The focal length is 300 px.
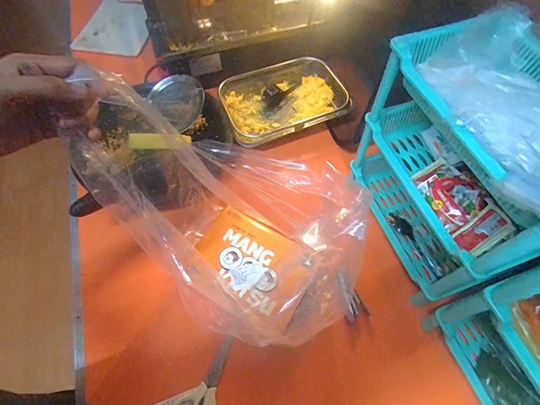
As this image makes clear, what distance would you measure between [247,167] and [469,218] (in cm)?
34.1

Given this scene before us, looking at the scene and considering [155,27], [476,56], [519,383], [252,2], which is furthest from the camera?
[252,2]

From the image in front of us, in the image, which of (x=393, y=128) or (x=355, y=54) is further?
(x=355, y=54)

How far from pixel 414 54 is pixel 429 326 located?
0.45m

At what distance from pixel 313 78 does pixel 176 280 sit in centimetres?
61.7

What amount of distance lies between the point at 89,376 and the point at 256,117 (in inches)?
25.12

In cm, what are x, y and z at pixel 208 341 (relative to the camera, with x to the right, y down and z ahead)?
(-10.5, 23.9, 51.9)

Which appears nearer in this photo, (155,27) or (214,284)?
(214,284)

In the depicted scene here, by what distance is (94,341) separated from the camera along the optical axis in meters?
0.54

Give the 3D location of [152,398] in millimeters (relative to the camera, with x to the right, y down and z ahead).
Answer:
(-187, 314, 486)

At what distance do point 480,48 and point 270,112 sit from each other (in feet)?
1.56

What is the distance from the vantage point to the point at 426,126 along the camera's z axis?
0.55m

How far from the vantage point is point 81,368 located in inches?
19.87

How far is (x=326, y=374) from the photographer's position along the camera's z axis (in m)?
0.52

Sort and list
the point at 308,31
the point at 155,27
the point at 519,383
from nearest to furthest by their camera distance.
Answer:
1. the point at 519,383
2. the point at 155,27
3. the point at 308,31

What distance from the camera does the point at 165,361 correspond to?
0.51m

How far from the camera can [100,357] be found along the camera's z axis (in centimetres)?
51.8

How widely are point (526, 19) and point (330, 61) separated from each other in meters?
0.53

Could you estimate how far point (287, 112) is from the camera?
81.4 centimetres

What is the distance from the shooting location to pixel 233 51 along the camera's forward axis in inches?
31.17

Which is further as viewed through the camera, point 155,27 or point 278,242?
point 155,27

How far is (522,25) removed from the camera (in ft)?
1.34

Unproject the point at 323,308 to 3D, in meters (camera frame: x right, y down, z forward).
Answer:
(0.094, 0.185, 0.530)
